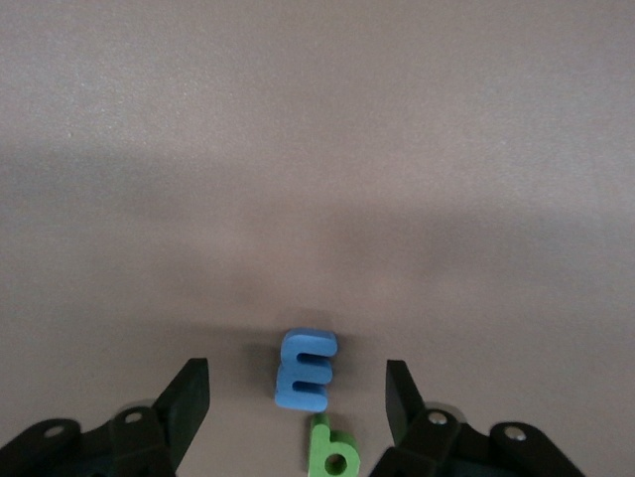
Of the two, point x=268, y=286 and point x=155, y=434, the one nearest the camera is point x=155, y=434.
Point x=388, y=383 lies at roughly 148 millimetres from the camera.
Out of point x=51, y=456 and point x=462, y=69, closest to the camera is point x=51, y=456.
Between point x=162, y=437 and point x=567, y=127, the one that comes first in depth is point x=162, y=437.
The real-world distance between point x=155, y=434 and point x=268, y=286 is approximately 80 millimetres.
